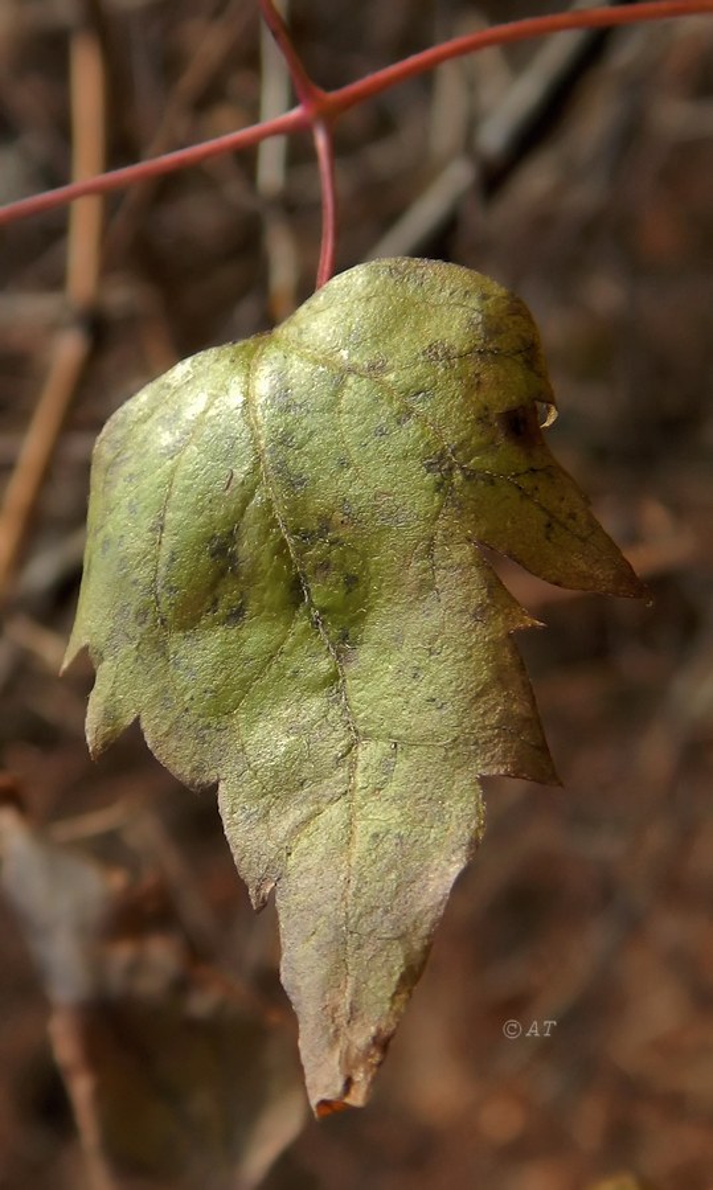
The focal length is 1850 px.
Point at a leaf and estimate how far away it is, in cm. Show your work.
Position in the image: (339, 610)
Edges: (319, 1112), (365, 266)
Apparent size = √((365 − 319)² + (1112 − 266)²) = 847 px
Physical size ≈ 7.5 cm
Distance = focal length × physical size / apparent size = 1850 × 7.5 / 847 = 16.4 cm
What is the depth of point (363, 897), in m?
0.157
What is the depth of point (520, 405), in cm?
16.3
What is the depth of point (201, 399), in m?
0.173
